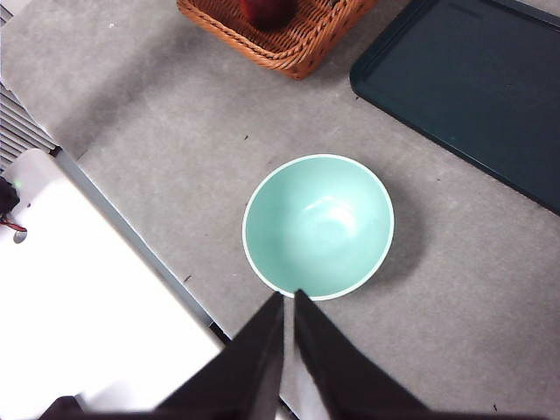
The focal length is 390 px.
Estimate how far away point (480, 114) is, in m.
0.354
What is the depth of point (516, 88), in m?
0.353
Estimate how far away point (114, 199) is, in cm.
43.9
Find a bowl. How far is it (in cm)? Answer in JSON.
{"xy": [317, 226], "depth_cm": 36.0}
